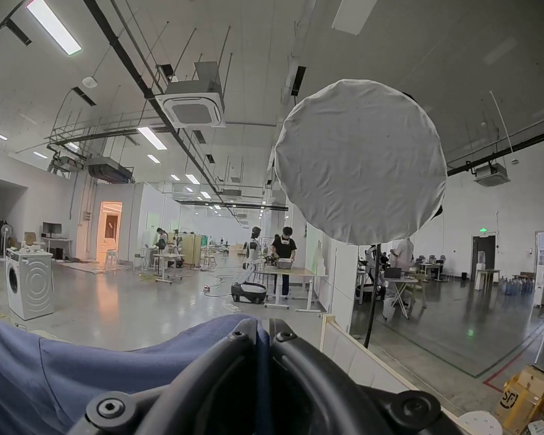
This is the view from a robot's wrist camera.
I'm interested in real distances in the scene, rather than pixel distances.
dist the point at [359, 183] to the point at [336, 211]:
0.6 feet
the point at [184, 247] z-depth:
21.7 feet
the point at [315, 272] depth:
12.4 feet
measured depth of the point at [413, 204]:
2.6 feet
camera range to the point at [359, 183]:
2.9 feet
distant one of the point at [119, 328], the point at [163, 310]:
the point at [163, 310]
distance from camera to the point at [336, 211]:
3.3 feet
